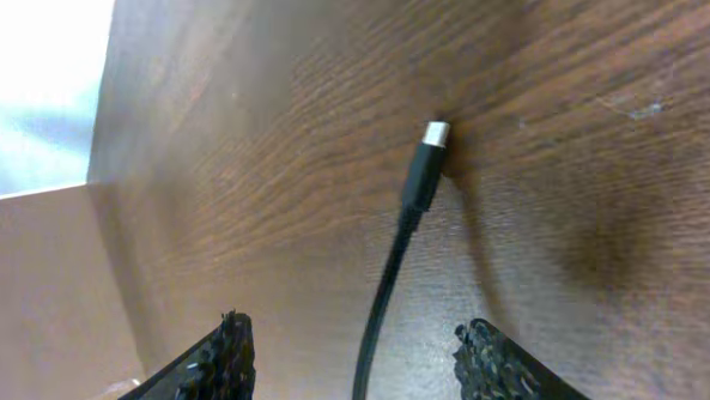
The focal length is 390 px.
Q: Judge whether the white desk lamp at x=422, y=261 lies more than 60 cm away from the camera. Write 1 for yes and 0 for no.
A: White desk lamp not visible.
Q: Give a pixel on the charger, and its distance along the optical axis in cm.
A: x=423, y=175, 11.1 cm
Q: What's the distance to the worktop at x=223, y=121 from the camera position in cm?
A: Around 23.0 cm.
